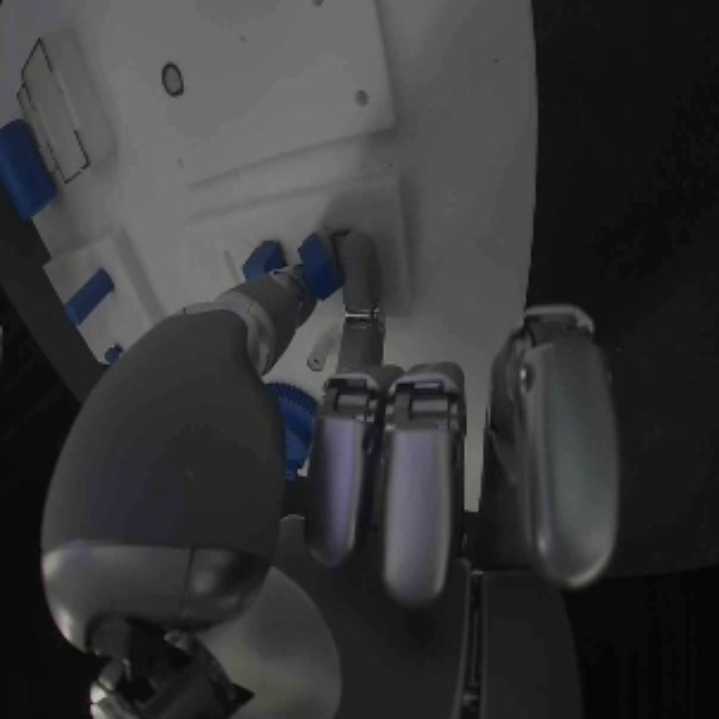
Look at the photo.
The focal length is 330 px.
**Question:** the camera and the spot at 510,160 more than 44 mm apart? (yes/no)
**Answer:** Yes

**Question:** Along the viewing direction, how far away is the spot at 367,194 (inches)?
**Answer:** 4.6 in

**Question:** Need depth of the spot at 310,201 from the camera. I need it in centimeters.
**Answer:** 12.3 cm

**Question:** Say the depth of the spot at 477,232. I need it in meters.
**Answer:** 0.122 m

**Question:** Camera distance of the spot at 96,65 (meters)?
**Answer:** 0.102 m

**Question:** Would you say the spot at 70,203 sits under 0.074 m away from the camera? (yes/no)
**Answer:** No

